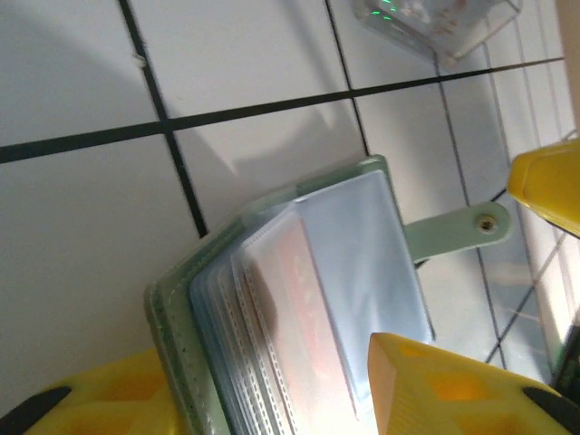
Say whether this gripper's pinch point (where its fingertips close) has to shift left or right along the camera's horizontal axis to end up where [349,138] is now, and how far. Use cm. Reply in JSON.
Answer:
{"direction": "right", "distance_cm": 2.8}

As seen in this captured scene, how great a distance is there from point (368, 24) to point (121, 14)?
0.130 m

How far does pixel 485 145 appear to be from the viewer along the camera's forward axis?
282 mm

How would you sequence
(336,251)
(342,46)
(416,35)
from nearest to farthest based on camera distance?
(336,251) < (342,46) < (416,35)

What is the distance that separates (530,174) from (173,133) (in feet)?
0.388

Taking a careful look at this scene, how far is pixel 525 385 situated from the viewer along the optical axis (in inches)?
2.53

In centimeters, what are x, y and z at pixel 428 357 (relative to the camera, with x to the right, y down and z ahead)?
(2.9, 2.9, 7.5)

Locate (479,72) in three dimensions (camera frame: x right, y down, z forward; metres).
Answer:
(0.155, -0.119, 0.287)

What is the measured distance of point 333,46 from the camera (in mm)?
171

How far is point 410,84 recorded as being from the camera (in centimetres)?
21.5

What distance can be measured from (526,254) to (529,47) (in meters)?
0.232

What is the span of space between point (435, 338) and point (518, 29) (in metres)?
0.342

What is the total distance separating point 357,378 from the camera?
5.80 inches

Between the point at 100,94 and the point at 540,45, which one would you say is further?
the point at 540,45

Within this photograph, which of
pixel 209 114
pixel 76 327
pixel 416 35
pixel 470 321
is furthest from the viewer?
pixel 470 321

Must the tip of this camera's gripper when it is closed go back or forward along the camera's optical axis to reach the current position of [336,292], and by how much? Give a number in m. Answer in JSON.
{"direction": "forward", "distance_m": 0.050}

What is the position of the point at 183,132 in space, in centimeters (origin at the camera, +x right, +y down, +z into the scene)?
(-3.5, -2.9, 11.8)

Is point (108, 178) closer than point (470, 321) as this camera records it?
Yes

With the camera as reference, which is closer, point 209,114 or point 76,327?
point 76,327

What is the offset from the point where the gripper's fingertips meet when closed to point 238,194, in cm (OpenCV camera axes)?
(-1.9, -4.3, 3.6)

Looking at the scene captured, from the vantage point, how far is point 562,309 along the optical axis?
1.280 ft

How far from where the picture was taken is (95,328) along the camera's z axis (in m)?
0.097

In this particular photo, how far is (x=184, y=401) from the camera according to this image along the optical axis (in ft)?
0.215

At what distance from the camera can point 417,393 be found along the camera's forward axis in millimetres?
62

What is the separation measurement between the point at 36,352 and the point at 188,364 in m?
0.045

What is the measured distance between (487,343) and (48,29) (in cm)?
29.9

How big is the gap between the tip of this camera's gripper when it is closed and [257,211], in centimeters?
5.1
